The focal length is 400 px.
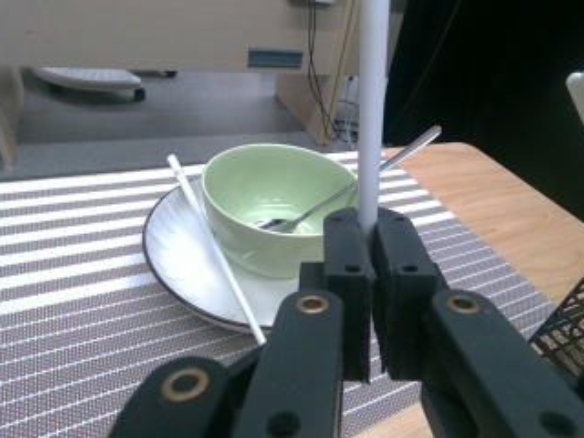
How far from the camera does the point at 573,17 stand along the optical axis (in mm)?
978

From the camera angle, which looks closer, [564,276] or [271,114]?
[564,276]

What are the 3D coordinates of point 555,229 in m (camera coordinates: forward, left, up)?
(0.431, -0.304, -0.012)

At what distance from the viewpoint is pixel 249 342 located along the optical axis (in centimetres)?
26.8

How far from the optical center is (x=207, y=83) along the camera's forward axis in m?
2.110

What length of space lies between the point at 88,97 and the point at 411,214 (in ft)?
5.848

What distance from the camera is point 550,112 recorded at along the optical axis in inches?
41.75

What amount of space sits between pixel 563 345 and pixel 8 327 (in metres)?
0.381

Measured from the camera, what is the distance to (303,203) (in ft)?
1.126

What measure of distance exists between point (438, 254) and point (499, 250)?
73mm

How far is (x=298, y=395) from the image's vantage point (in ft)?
0.170

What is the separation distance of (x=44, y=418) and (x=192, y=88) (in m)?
2.001

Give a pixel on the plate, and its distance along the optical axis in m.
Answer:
(176, 261), 0.301 m

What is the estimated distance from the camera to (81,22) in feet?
3.878

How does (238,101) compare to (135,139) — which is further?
(238,101)

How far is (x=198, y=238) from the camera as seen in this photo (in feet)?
1.074

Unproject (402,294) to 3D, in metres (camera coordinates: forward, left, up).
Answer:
(0.076, -0.022, -0.015)

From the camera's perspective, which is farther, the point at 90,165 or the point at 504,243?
the point at 90,165
